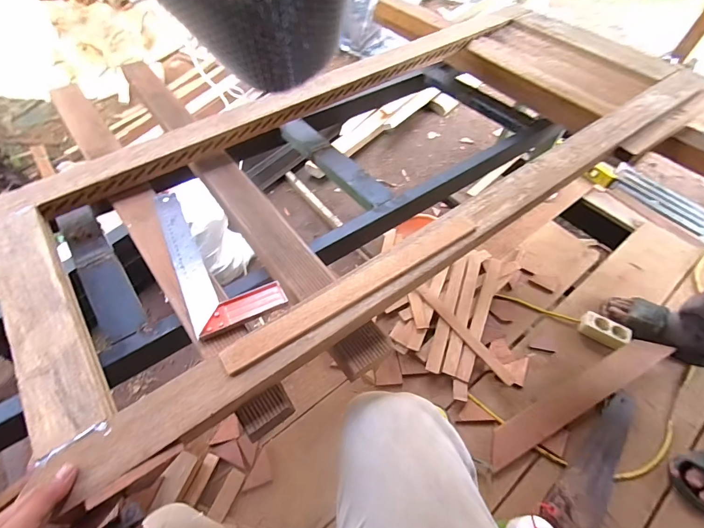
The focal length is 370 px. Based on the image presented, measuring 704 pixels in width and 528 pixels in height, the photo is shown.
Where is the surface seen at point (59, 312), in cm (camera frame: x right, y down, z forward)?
(-36.2, 5.9, 42.6)

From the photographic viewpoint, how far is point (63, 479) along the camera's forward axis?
1.060 ft

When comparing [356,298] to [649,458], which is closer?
[356,298]

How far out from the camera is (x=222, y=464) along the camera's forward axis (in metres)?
0.733

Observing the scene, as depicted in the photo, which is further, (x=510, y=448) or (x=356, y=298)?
(x=510, y=448)

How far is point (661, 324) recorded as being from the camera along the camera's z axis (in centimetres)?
98.3

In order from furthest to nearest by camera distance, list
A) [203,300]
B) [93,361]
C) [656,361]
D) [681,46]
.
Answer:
[681,46] → [656,361] → [203,300] → [93,361]

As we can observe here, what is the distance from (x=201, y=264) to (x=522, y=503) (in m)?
0.768

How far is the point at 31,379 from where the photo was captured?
0.379 meters

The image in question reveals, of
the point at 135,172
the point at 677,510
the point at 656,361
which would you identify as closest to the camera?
the point at 135,172

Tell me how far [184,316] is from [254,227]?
7.43 inches

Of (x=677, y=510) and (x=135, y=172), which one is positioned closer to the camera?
(x=135, y=172)

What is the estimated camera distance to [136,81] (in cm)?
83.2

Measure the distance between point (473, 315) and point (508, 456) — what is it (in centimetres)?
32.5

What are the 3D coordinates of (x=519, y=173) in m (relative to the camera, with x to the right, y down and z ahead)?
(0.273, -0.150, 0.623)

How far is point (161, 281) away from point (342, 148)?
212.2 cm

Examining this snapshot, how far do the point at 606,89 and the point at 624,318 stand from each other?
0.584 metres

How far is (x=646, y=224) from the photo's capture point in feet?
4.221

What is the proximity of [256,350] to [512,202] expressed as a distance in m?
0.440

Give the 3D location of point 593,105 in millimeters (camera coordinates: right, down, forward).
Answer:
(484, -322, 776)

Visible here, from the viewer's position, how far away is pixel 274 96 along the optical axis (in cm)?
72.1

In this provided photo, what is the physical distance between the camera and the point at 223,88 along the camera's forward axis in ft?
7.711

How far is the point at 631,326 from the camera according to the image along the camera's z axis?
1017 mm
